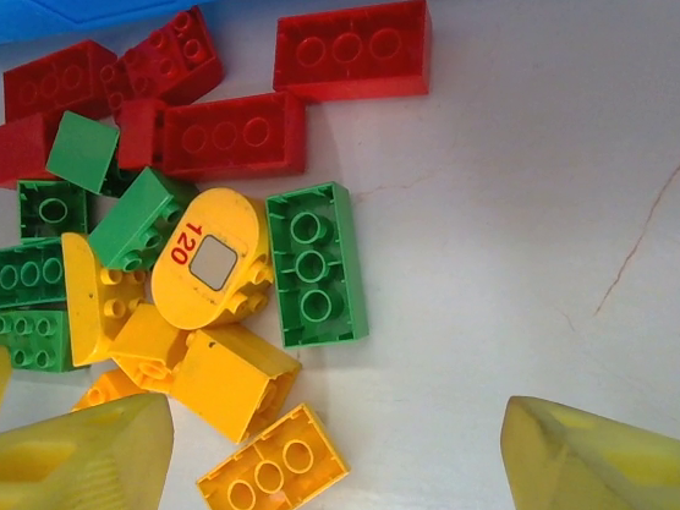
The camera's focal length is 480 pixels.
### Set the gripper width for the red lego located at x=367, y=51: how wide is it, in inches? Leave out the unit.
1.4

### What's the overall length of the green lego located at x=311, y=219, in inches? Leave out the unit.
2.5

### gripper aperture needed for the green lego located at x=311, y=219, in inches? Leave out the unit.
1.3

### I'm curious how long the red lego located at x=367, y=51 is. I need it in inches. Leave out the unit.
2.5

